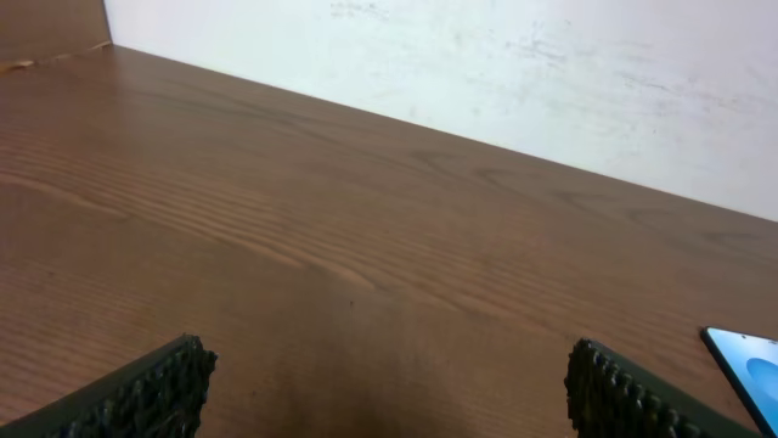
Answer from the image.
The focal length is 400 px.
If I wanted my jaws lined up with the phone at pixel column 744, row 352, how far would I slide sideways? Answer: 0.304 meters to the right
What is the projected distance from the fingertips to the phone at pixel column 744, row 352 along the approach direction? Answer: approximately 0.183 meters
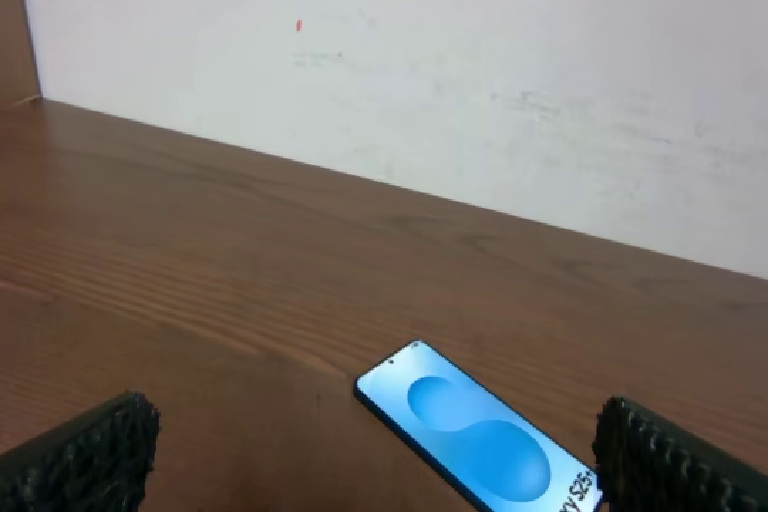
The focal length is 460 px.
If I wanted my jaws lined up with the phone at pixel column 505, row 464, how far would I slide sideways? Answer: 0.076 meters to the right
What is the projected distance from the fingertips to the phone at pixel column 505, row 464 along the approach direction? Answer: approximately 0.125 meters
